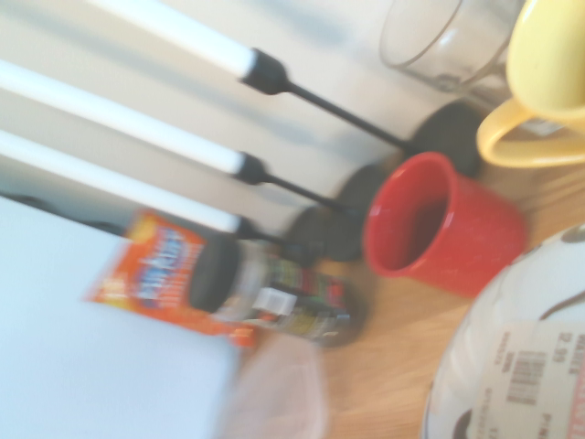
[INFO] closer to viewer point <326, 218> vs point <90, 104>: point <90, 104>
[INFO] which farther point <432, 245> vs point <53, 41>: point <53, 41>
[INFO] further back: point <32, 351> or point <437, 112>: point <32, 351>
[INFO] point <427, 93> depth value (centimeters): 52
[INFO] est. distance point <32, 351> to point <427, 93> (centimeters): 53
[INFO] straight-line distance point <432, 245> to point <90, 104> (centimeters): 32
